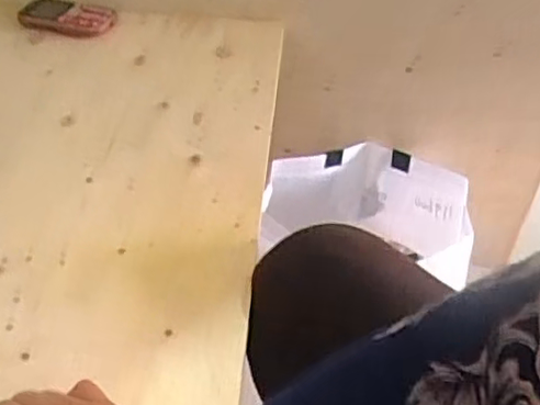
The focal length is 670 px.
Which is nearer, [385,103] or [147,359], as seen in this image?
[147,359]

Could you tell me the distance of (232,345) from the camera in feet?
1.687

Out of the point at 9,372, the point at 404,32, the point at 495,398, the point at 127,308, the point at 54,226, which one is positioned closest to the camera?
the point at 495,398

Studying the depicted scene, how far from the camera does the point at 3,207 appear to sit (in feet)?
2.047

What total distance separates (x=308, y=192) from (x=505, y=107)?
12.54 inches

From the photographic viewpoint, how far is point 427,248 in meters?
1.117

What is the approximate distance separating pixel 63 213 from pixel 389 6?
571 mm

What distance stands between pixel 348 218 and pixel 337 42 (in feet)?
0.964

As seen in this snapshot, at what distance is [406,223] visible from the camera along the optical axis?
3.624 feet

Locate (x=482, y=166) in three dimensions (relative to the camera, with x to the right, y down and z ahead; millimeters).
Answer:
(336, -57, 1110)

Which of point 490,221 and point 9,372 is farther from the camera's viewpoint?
point 490,221

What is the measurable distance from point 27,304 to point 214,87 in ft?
1.286

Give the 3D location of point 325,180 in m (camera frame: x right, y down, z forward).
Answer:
(0.085, -0.034, 1.056)

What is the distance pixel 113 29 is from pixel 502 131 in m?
0.605

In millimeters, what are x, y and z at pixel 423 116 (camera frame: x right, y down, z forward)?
(235, -132, 1069)

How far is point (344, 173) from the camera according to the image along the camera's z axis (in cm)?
106.3

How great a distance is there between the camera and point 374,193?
43.21 inches

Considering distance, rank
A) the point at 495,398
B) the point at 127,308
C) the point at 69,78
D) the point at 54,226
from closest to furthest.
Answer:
the point at 495,398 < the point at 127,308 < the point at 54,226 < the point at 69,78

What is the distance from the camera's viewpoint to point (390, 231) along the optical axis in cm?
112.9

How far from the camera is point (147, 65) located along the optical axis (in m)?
0.867

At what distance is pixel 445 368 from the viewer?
0.321 metres

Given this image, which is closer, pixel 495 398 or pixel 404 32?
pixel 495 398

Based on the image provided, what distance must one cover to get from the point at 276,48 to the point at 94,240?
518 mm
